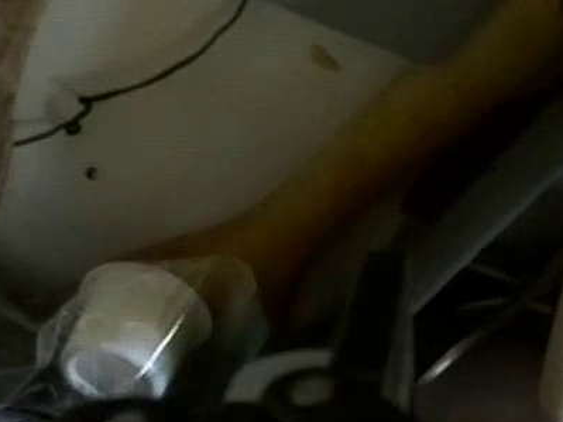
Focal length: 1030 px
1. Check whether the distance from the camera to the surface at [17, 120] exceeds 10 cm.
yep
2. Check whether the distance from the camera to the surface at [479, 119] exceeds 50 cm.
nope
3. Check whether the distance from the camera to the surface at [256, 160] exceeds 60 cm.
nope
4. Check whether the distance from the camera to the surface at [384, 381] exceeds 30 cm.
nope
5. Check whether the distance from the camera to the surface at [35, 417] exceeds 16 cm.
yep
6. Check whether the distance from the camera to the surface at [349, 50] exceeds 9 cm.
yep
